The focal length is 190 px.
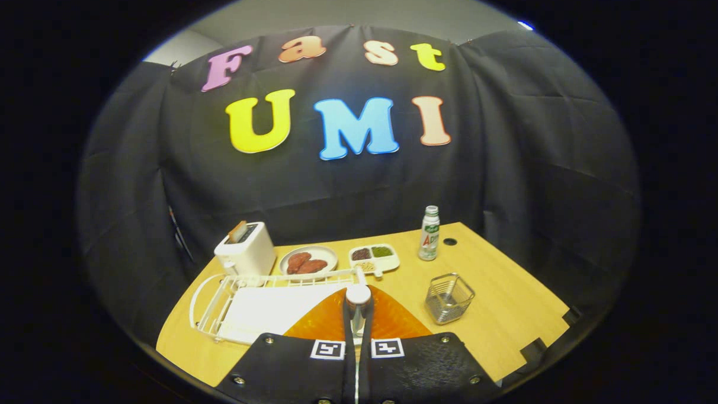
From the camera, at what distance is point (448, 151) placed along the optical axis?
0.92 m

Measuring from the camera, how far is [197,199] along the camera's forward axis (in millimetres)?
701

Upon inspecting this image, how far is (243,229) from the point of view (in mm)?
568

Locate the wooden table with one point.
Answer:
(509, 311)

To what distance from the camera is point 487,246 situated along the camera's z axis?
626 mm

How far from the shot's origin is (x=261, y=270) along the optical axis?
0.51m

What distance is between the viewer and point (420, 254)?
607 mm

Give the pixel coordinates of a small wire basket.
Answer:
(448,298)

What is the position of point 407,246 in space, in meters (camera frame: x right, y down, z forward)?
(0.186, 0.196, 0.713)

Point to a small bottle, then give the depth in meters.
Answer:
(429, 233), 0.561 meters

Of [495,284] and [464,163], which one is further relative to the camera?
[464,163]

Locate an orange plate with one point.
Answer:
(326, 323)

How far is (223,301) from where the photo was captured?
0.40 meters

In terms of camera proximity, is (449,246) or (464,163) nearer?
(449,246)

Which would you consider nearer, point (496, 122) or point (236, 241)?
point (236, 241)

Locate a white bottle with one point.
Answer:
[358,305]

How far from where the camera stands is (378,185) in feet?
2.91

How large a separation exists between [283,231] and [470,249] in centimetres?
79.8

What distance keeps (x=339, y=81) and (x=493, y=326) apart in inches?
45.28

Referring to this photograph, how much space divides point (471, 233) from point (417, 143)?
54.4cm

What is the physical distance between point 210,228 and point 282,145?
22.94 inches

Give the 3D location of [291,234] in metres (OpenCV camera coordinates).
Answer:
(-0.310, 0.171, 0.844)

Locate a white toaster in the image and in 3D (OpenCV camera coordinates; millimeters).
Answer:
(246, 249), at (-317, 148, 463)
